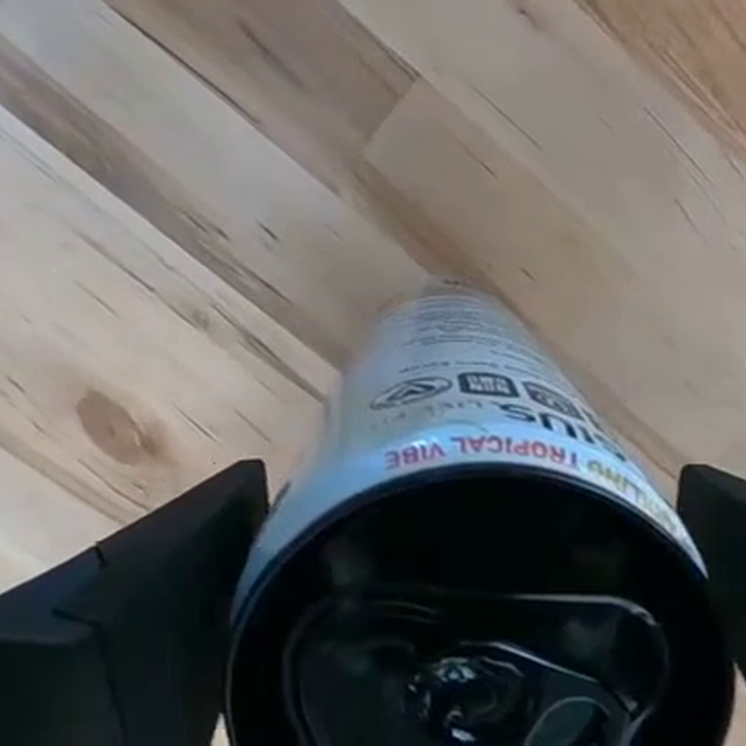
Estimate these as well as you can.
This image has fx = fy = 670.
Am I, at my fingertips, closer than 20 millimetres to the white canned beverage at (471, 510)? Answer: nope
